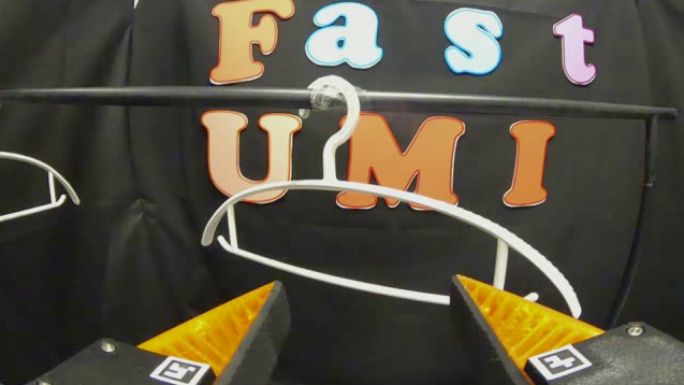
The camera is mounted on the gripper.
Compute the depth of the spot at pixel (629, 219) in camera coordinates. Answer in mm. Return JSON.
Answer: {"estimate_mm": 1052}
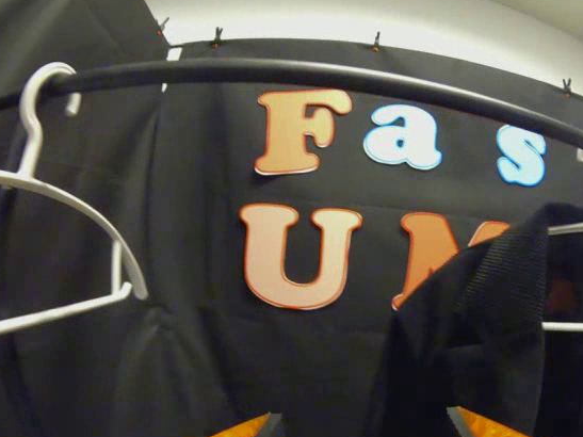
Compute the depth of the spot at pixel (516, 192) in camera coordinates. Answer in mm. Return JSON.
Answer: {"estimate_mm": 839}
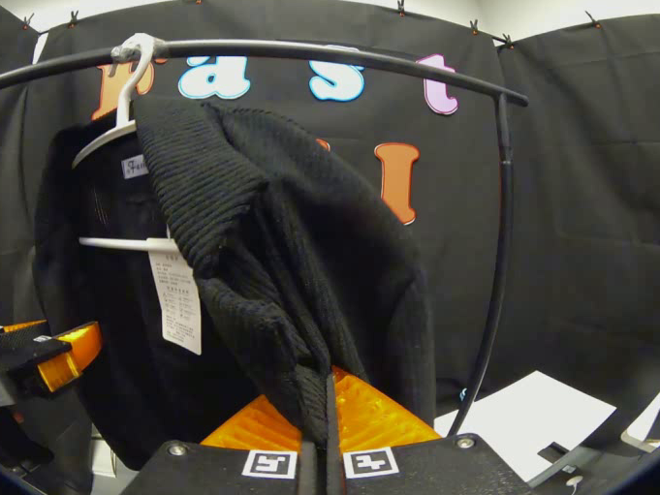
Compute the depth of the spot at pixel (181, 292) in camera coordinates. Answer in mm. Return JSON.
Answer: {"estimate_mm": 230}
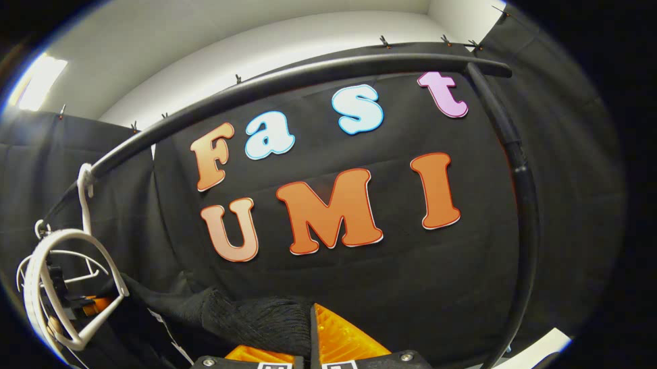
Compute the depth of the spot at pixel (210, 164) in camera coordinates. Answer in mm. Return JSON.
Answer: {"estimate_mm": 1013}
